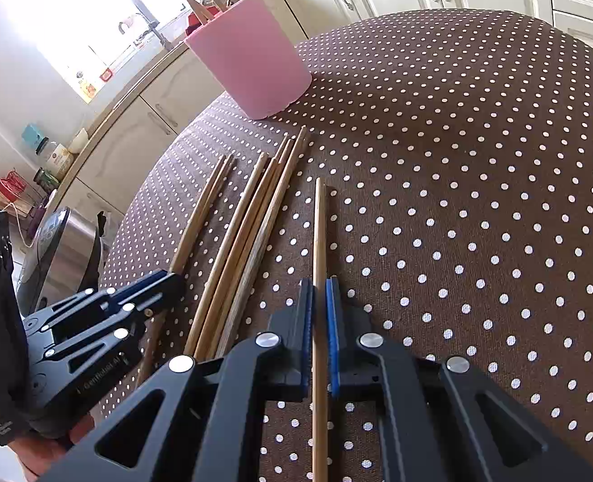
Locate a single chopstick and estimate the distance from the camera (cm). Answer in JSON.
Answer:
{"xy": [319, 232], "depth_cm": 14.1}

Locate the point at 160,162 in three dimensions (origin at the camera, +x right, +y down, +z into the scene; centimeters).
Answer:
(-19.7, -10.8, 35.2)

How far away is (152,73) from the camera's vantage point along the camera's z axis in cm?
86.1

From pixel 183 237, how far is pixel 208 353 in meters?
0.11

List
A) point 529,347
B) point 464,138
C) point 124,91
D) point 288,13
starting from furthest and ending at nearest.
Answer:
point 124,91
point 288,13
point 464,138
point 529,347

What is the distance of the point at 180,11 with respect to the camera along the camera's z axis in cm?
119.7

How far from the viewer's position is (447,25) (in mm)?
181

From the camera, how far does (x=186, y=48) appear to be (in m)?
0.89

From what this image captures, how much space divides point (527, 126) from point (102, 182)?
1.27m

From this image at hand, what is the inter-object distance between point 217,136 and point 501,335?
301mm

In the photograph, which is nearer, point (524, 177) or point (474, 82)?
point (524, 177)

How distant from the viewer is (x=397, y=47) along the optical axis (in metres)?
0.20

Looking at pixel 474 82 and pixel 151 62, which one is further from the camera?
pixel 151 62

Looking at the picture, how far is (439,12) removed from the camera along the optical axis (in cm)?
20.3

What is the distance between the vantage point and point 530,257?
0.274ft

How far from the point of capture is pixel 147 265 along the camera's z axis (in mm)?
232

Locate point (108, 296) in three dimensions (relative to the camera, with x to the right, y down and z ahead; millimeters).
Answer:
(-130, 41, 158)

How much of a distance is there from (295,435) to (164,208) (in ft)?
0.80
